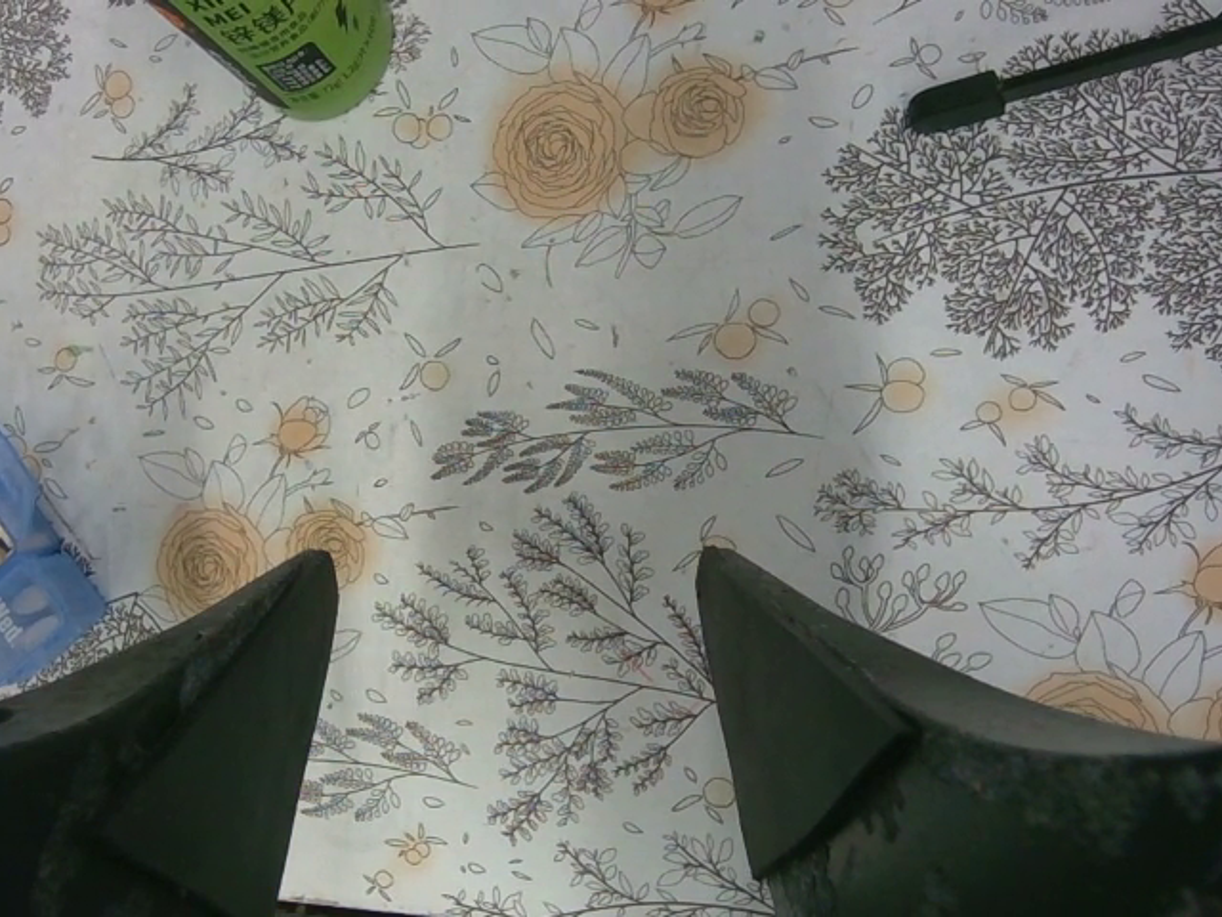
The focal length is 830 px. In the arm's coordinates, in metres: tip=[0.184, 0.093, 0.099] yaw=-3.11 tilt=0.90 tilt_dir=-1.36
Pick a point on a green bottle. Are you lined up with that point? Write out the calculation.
Green bottle: pixel (306, 48)
Where the gripper would land, going straight down: (590, 530)
Error right in the image ≈ -0.070 m
Error up in the image ≈ 0.132 m
Image right, in the arm's axes = (cos(yaw), sin(yaw)) = (cos(-3.11), sin(-3.11)) = (-1.000, -0.032)
Image up, in the arm's axes = (-sin(yaw), cos(yaw)) = (0.032, -1.000)
Move = error right * image right + error up * image up = -0.070 * (-1.000, -0.032) + 0.132 * (0.032, -1.000) = (0.074, -0.130) m
Goal = tip + move = (0.184, 0.093) + (0.074, -0.130) = (0.258, -0.037) m
Distance to move = sqrt(0.074^2 + (-0.130)^2) = 0.150 m
Lined up (within 0.02 m)? 0.150 >= 0.02, so no
